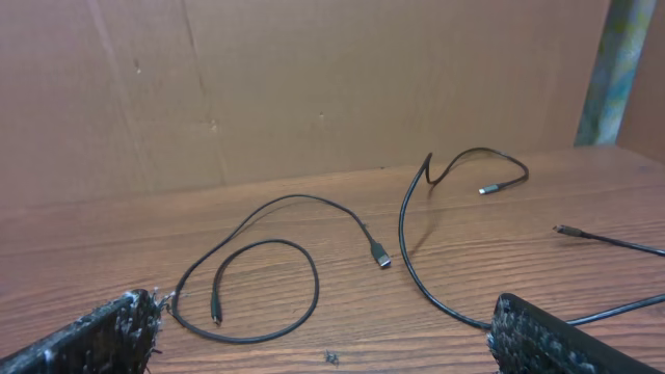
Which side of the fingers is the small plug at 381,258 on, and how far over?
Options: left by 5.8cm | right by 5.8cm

right by 5.8cm

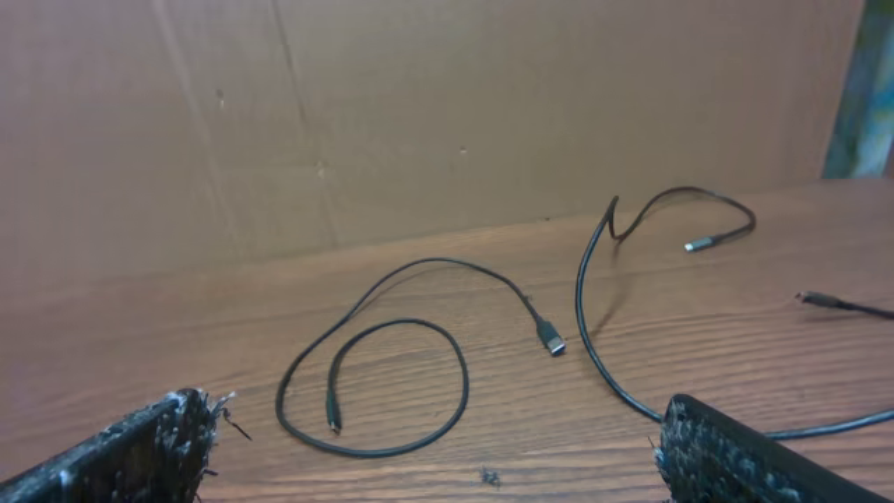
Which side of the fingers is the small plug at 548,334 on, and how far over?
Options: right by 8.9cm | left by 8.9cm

right by 8.9cm

